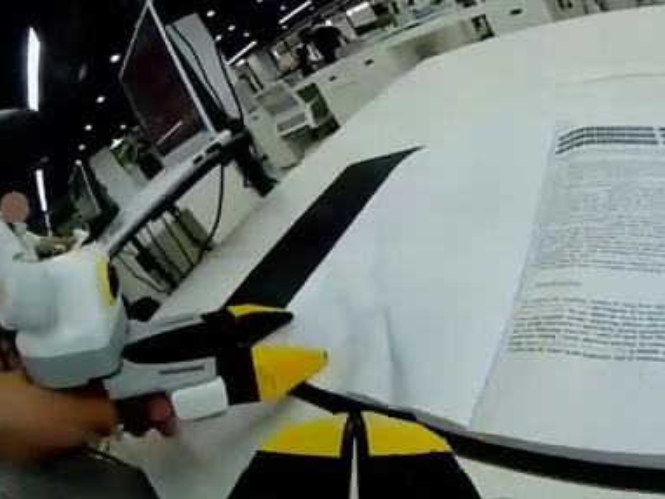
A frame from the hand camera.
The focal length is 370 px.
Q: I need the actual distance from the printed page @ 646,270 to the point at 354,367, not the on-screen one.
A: 0.165 m.
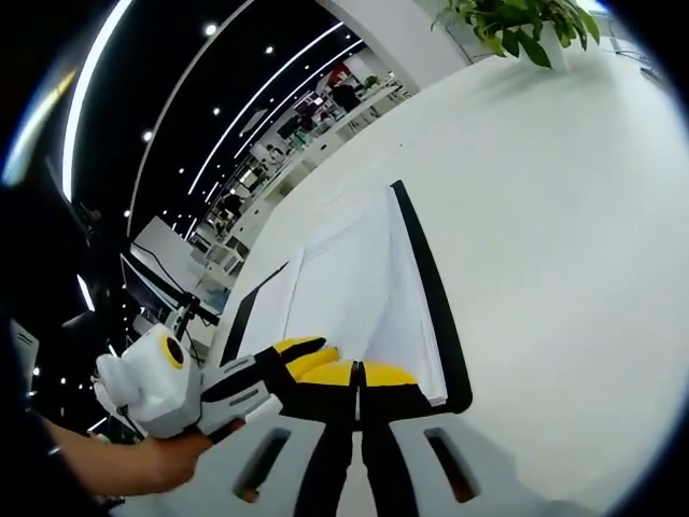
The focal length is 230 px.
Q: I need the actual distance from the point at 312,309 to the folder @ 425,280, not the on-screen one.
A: 0.140 m.
